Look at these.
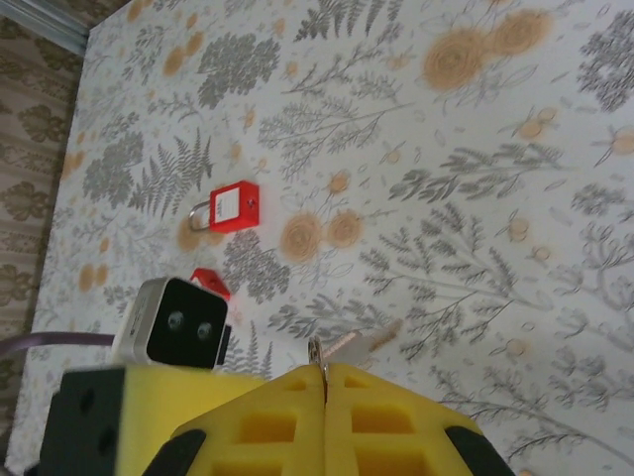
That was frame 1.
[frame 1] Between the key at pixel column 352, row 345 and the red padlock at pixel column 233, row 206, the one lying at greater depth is the red padlock.
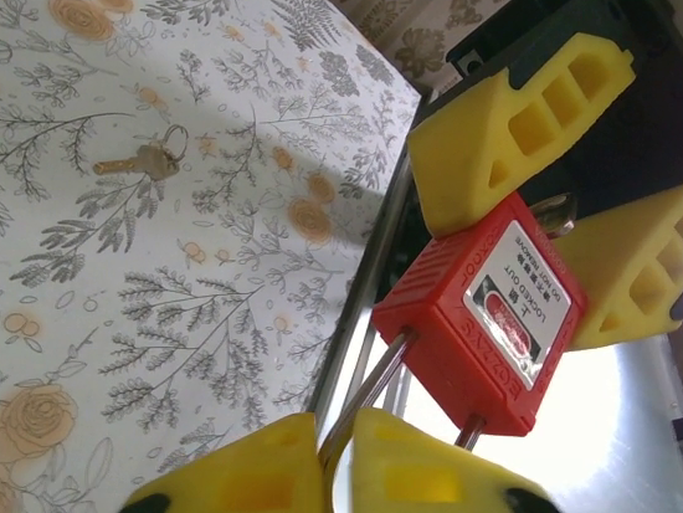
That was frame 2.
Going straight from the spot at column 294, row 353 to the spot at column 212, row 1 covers 32.1 cm.
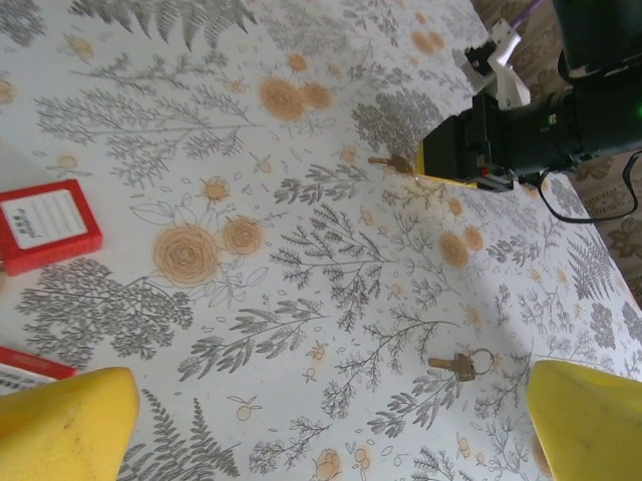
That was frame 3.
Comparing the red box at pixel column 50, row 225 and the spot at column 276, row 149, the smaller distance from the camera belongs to the red box at pixel column 50, row 225.
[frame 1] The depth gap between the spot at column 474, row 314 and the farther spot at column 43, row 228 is 43.7 cm.
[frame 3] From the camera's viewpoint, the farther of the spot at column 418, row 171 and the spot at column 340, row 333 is the spot at column 418, row 171.
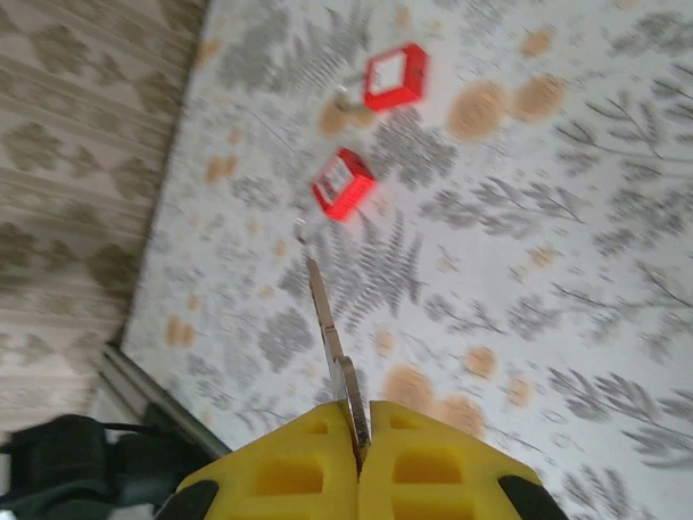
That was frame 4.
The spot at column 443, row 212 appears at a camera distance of 29.8 cm.
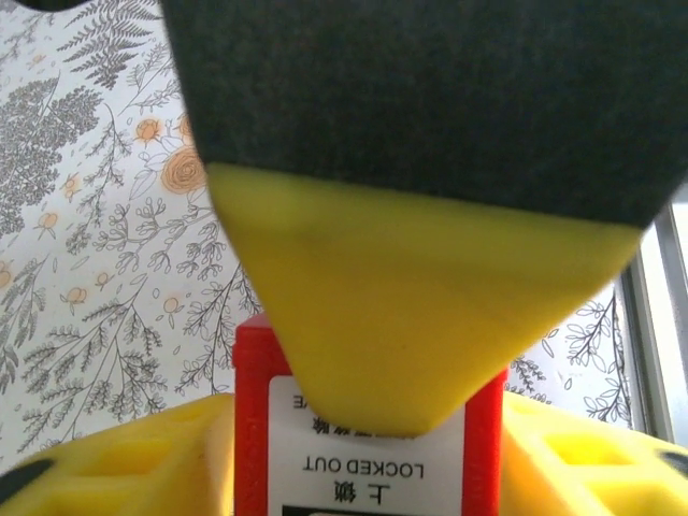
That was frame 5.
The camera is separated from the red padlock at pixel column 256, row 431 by 5.9 cm.
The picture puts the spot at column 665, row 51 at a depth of 2.8 cm.
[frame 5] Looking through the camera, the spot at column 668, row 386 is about 18.5 cm away.
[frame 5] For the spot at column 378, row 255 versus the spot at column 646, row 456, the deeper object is the spot at column 646, row 456.
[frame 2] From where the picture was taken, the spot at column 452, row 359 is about 9.9 cm away.
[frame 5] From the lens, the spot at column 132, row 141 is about 30.6 cm away.
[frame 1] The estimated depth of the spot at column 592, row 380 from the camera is 19.4 cm.
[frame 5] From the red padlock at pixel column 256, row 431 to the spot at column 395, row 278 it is 3.8 cm.
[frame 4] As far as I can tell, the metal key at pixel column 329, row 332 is 9.3 cm from the camera.
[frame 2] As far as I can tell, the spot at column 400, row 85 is 60.7 cm from the camera.
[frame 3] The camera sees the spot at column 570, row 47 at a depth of 26.5 cm.
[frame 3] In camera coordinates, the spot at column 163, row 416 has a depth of 21.1 cm.
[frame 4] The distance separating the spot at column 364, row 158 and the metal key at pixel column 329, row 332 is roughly 28.7 cm.
